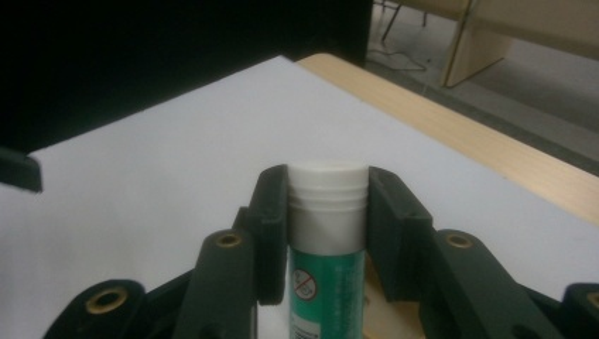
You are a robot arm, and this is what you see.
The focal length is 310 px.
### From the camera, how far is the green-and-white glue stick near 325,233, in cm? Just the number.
7.4

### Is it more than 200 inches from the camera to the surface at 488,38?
Nope.

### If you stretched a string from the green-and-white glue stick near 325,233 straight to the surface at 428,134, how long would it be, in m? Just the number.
0.371

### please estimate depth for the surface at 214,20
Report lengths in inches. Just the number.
29.9

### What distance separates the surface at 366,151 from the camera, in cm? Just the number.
35.7

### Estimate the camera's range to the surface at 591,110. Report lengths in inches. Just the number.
61.1

